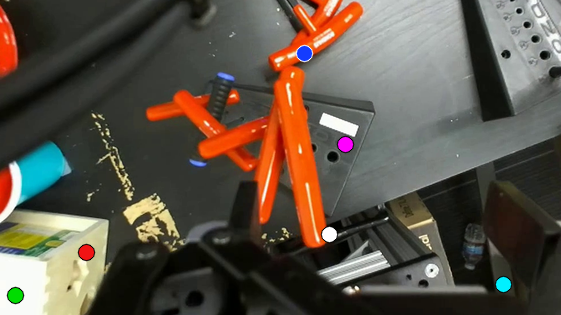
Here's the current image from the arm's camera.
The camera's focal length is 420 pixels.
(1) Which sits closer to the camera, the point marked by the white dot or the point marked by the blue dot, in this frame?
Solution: point marked by the blue dot
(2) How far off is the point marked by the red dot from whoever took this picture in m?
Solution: 0.472
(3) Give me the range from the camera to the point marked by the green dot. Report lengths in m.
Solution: 0.381
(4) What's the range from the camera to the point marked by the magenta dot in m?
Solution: 0.482
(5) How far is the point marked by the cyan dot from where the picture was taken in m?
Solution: 1.266
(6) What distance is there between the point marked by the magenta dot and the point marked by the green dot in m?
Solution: 0.355
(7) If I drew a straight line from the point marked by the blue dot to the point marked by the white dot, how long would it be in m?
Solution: 0.257
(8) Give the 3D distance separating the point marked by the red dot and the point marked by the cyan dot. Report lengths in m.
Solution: 1.230
